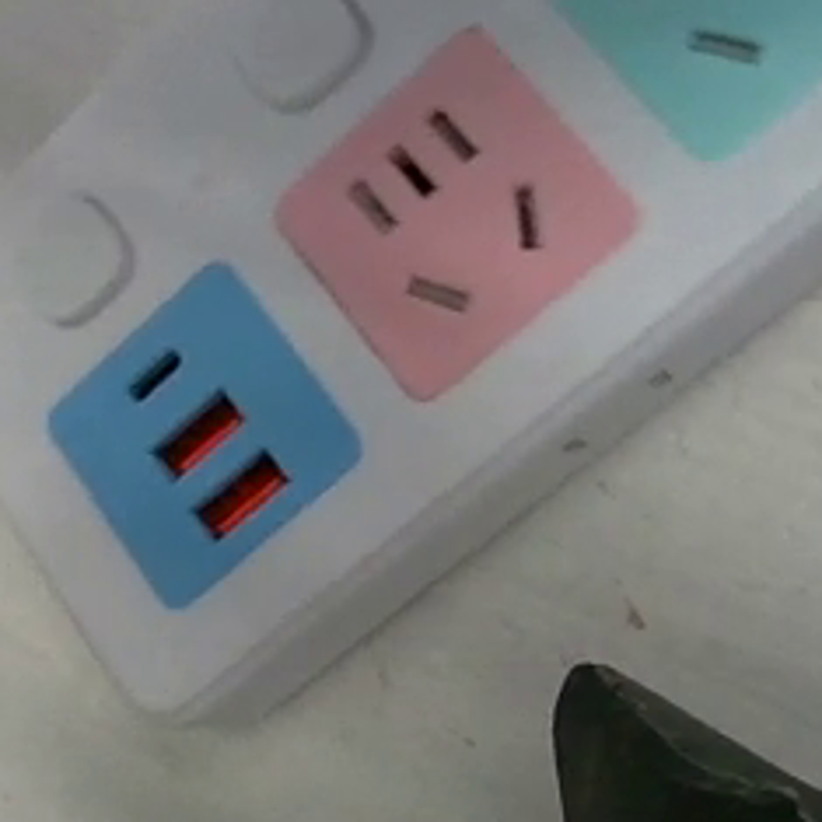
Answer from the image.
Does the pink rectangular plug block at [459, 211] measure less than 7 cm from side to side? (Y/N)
Y
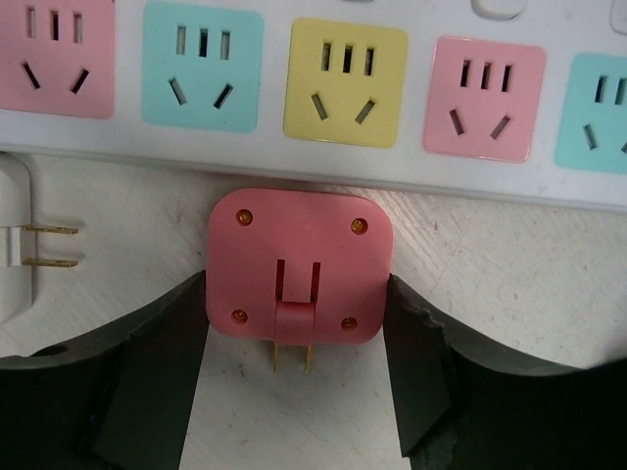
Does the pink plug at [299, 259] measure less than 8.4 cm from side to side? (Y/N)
Y
